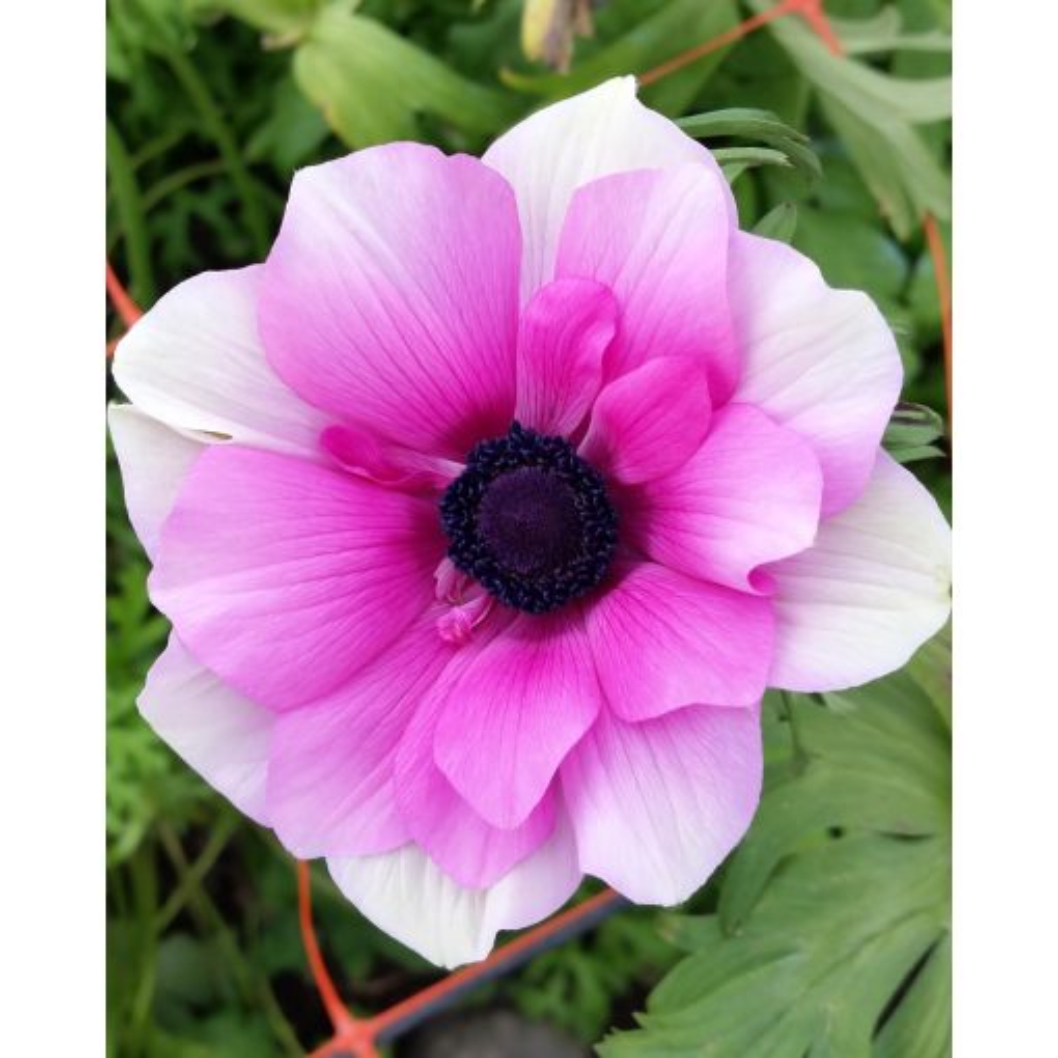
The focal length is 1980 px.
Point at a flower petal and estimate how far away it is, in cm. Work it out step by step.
Position in the image: (401, 293)
Edges: (372, 148), (434, 451)
Apparent span = sqrt((434 - 372)^2 + (451 - 148)^2) = 309 px
Real span ≈ 3.3 cm
Distance from the camera = focal length * real span / apparent span = 1980 * 3.3 / 309 = 21.1 cm
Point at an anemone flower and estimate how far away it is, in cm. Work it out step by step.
Position in the image: (515, 515)
Edges: (291, 851), (727, 185)
Apparent span = sqrt((727 - 291)^2 + (851 - 185)^2) = 796 px
Real span ≈ 8.4 cm
Distance from the camera = focal length * real span / apparent span = 1980 * 8.4 / 796 = 20.9 cm
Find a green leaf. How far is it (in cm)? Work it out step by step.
Position in the image: (758, 133)
Edges: (679, 119), (818, 158)
Apparent span = sqrt((818 - 679)^2 + (158 - 119)^2) = 144 px
Real span ≈ 1.6 cm
Distance from the camera = focal length * real span / apparent span = 1980 * 1.6 / 144 = 22.0 cm
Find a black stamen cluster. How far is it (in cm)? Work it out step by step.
Position in the image: (530, 521)
Edges: (482, 442), (577, 596)
Apparent span = sqrt((577 - 482)^2 + (596 - 442)^2) = 181 px
Real span ≈ 2.0 cm
Distance from the camera = focal length * real span / apparent span = 1980 * 2.0 / 181 = 21.9 cm
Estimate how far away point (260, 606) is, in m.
0.211
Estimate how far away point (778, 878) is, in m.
0.264
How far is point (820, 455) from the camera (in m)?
0.200
